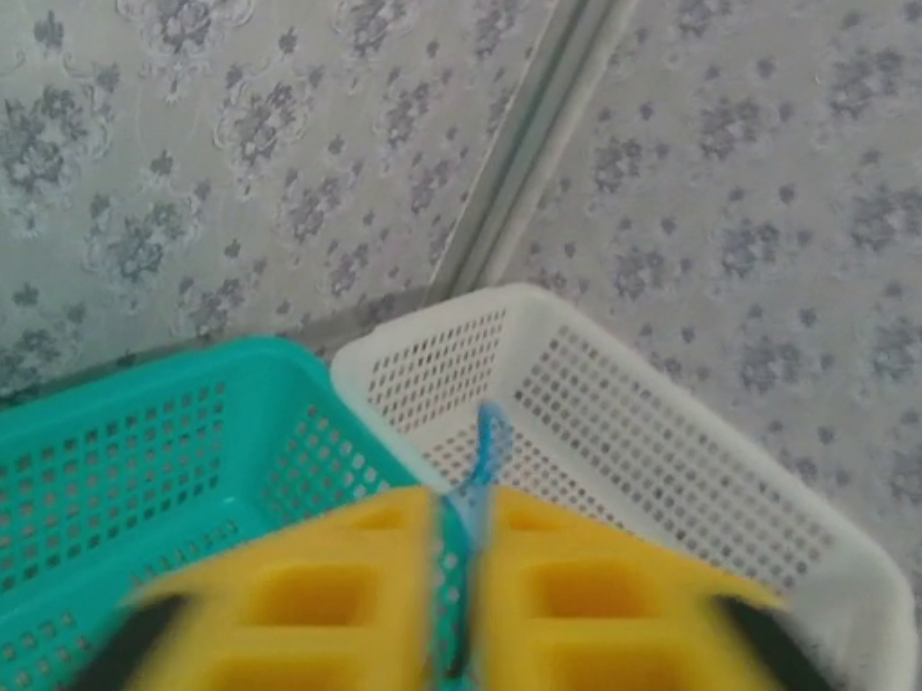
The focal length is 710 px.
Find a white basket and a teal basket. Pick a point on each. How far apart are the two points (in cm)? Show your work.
White basket: pixel (668, 441), depth ≈ 55.2 cm
Teal basket: pixel (38, 477), depth ≈ 33.4 cm
Offset in the image plane ≈ 37.1 cm
Depth offset = 55.2 - 33.4 = 21.8 cm
Straight-line distance = sqrt(offset in the image plane^2 + depth offset^2) = sqrt(37.1^2 + 21.8^2) = 43.0 cm
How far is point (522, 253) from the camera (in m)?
0.626
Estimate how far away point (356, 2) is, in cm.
37.3
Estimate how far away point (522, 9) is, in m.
0.491
